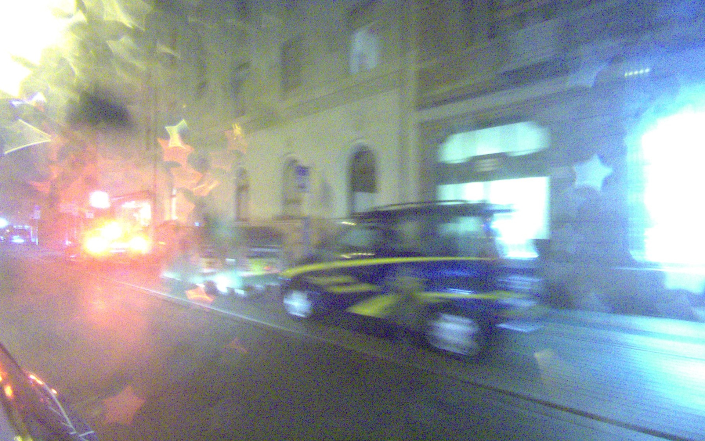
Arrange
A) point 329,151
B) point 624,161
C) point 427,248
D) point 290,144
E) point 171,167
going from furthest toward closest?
point 171,167 → point 290,144 → point 329,151 → point 624,161 → point 427,248

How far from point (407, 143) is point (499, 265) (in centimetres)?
551

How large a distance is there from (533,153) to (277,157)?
7919mm

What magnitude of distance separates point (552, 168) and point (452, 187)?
2.06 meters

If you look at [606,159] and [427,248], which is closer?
[427,248]

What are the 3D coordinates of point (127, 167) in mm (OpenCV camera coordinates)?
(-13011, -3001, 21712)

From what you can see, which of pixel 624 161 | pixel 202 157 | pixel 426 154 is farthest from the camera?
pixel 202 157

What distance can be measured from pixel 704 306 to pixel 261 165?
1149 centimetres

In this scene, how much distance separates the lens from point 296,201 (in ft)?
39.2

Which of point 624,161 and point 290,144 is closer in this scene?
point 624,161

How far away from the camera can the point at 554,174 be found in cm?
661

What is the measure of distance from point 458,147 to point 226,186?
8.99 meters

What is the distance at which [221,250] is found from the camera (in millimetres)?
7165

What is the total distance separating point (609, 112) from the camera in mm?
6081

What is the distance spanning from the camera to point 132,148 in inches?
838

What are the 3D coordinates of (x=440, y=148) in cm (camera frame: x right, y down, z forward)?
(213, -156, 834)

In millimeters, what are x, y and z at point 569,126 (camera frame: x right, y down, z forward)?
(3902, -1574, 6418)

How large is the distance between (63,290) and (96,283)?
118 centimetres

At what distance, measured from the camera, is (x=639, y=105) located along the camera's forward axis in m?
5.87

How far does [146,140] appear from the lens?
20.6 metres

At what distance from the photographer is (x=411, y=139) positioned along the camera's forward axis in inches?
339

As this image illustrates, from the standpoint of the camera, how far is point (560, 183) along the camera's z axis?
6.50 m

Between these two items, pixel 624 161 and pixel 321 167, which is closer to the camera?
pixel 624 161
